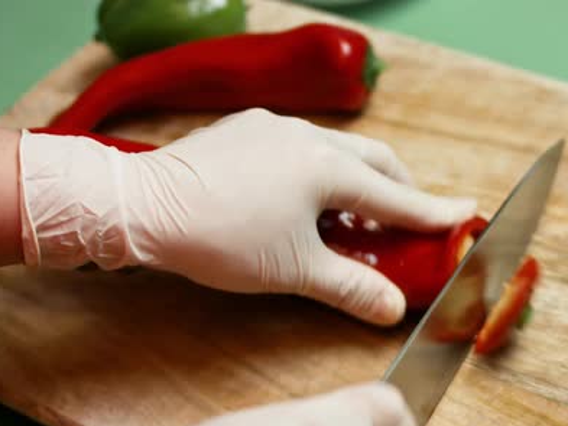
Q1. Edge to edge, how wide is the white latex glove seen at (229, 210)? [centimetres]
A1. About 8.0 cm across.

